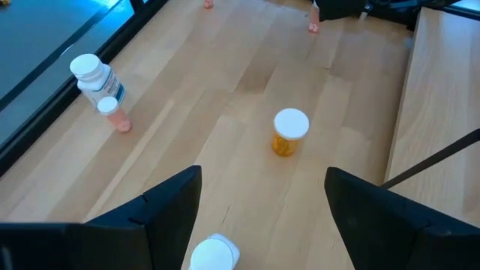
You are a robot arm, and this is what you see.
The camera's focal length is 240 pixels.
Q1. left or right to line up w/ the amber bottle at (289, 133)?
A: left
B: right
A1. B

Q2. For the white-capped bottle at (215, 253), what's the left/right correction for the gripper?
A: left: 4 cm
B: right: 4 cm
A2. A

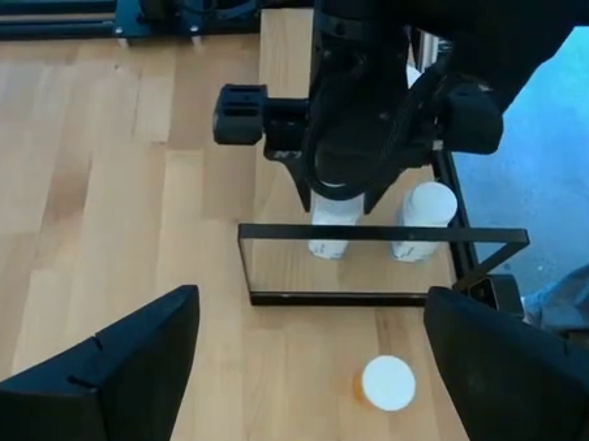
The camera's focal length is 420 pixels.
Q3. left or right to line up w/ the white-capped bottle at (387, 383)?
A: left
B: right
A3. B

